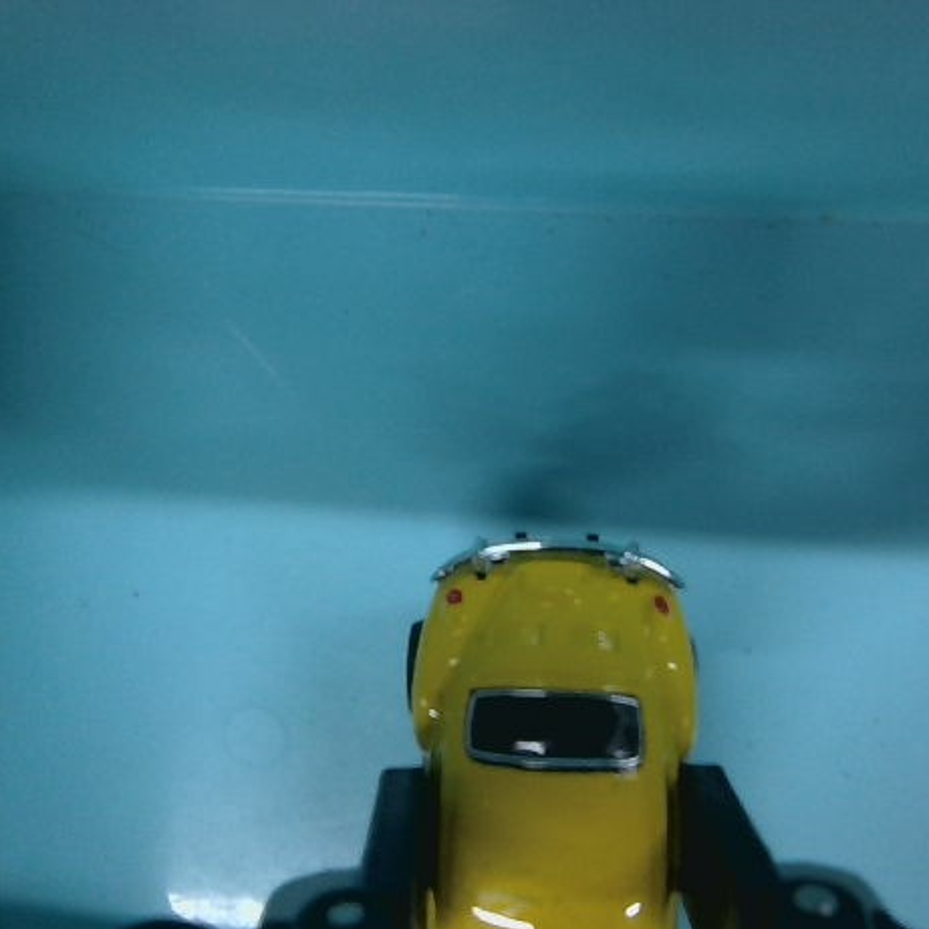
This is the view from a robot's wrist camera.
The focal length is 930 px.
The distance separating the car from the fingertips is 0.03 meters.
